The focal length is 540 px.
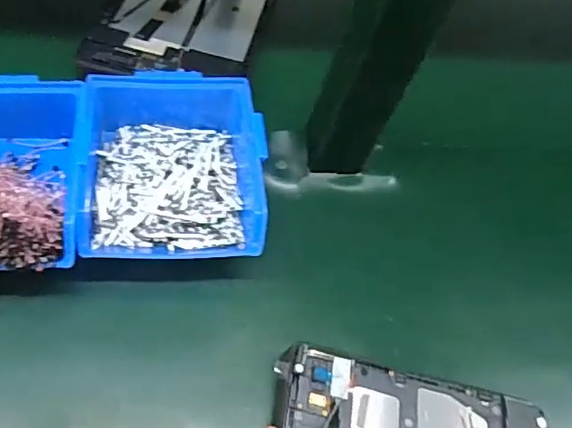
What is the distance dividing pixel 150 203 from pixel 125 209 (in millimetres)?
19

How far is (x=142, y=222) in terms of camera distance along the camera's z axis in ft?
1.239

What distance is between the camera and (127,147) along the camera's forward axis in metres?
0.402

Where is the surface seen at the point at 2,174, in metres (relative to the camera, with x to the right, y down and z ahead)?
(-0.206, -0.028, 0.365)

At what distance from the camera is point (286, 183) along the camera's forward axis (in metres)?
0.441

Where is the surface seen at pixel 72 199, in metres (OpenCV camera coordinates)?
(-0.134, -0.009, 0.324)

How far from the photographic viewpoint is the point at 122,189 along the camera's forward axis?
38.2cm

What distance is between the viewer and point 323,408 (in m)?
0.335

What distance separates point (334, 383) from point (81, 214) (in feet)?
0.613

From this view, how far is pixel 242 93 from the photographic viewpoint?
1.304 feet

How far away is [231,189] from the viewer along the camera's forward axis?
1.298 feet

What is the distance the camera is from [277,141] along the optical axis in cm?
45.7

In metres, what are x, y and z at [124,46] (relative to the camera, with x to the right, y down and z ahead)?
(-0.144, -0.151, 0.460)

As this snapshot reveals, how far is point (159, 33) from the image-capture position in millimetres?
482

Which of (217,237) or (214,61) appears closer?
(217,237)

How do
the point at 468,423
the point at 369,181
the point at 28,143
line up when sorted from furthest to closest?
the point at 369,181
the point at 28,143
the point at 468,423

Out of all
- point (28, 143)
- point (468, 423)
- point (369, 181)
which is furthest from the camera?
point (369, 181)

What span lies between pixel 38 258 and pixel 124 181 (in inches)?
3.64

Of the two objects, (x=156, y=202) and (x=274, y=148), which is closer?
(x=156, y=202)

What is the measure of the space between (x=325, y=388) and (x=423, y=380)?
6.2 cm

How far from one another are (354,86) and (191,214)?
0.465ft

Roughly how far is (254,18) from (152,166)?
0.204 metres

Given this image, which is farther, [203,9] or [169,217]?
[203,9]
